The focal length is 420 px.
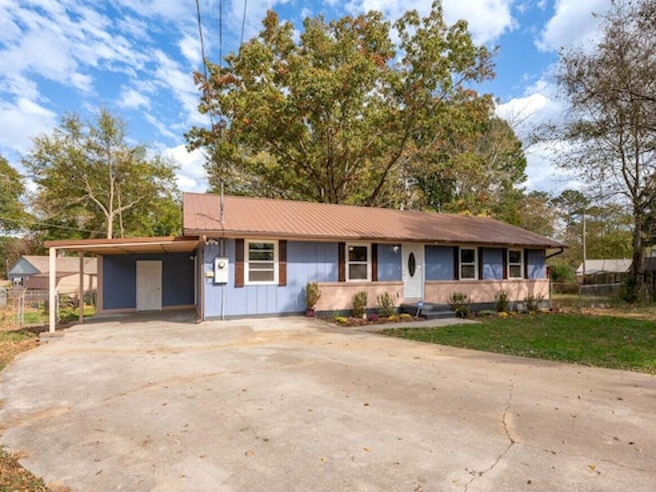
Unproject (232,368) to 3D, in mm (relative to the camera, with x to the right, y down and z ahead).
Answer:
(-1505, 1949, 6646)

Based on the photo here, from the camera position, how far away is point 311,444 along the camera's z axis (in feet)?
12.2

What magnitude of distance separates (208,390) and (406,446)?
9.49ft

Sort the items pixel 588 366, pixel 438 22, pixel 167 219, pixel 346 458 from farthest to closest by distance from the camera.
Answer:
pixel 167 219, pixel 438 22, pixel 588 366, pixel 346 458

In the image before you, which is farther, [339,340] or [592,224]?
[592,224]

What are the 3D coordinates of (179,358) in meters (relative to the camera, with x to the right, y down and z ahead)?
(-2.64, 2.00, 7.50)

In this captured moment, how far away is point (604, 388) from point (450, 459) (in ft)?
11.1

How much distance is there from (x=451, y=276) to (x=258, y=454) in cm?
1262

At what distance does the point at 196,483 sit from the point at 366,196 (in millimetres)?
23607

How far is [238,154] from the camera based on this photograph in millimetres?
22447

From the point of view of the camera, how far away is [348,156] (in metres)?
21.8

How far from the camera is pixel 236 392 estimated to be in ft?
17.6

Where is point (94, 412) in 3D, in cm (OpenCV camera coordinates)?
(-260, 186, 470)

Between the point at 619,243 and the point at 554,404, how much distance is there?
42084 mm

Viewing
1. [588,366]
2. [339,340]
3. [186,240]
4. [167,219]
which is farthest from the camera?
[167,219]

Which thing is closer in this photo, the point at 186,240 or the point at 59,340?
the point at 59,340

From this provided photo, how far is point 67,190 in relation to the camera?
102 feet

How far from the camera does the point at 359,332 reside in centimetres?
1038

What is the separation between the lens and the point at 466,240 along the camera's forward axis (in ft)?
48.8

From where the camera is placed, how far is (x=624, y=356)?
24.5 feet

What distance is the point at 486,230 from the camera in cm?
1733

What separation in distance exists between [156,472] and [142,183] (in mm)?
32803

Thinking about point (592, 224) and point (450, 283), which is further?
point (592, 224)
